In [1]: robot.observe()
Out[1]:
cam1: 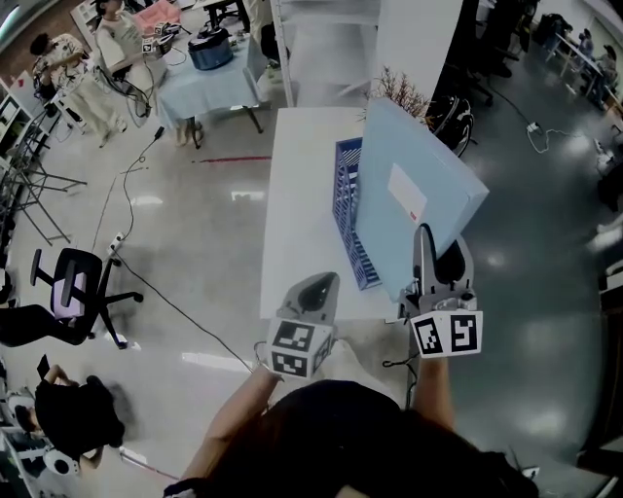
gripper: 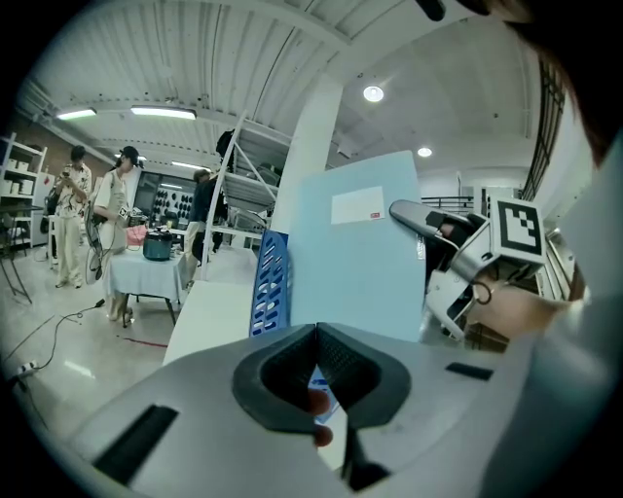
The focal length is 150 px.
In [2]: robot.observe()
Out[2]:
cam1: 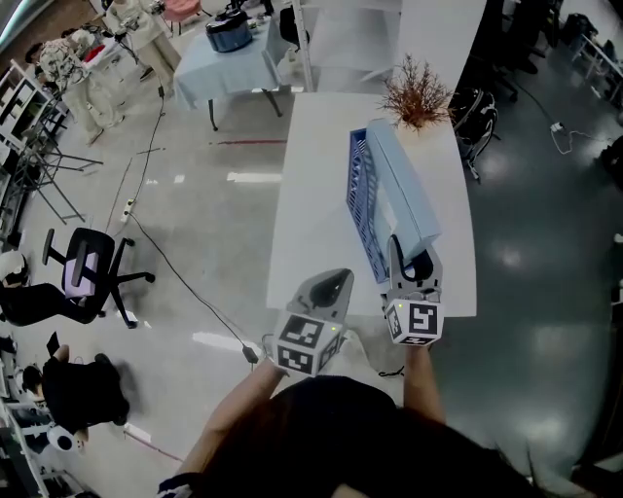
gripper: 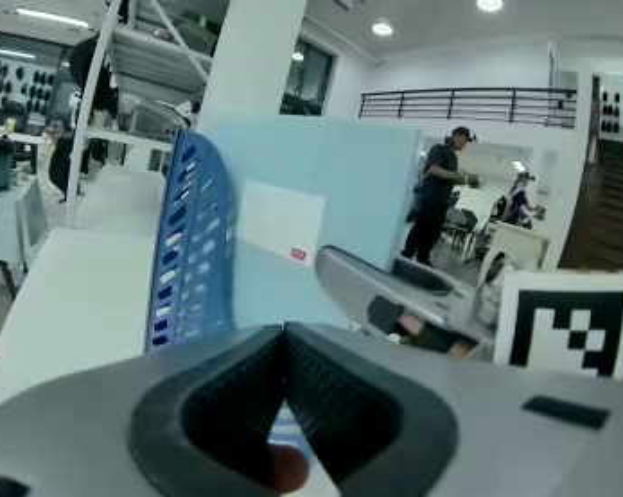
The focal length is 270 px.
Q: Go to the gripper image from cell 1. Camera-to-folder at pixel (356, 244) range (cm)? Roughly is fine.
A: The camera is 21 centimeters from the folder at pixel (356, 244).
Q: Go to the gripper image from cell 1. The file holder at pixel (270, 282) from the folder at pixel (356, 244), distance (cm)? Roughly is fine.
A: Roughly 18 centimeters.
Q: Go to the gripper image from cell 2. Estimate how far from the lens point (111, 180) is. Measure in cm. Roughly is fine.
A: Close to 170 centimeters.
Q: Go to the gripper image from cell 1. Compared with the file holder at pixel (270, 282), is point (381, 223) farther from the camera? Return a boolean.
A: false
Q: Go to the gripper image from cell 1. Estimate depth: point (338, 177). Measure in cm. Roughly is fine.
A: 25 centimeters or so.
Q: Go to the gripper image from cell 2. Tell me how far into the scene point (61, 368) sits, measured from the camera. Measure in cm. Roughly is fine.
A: The depth is 27 centimeters.
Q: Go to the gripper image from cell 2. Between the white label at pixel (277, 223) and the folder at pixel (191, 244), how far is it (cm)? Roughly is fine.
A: Looks like 11 centimeters.
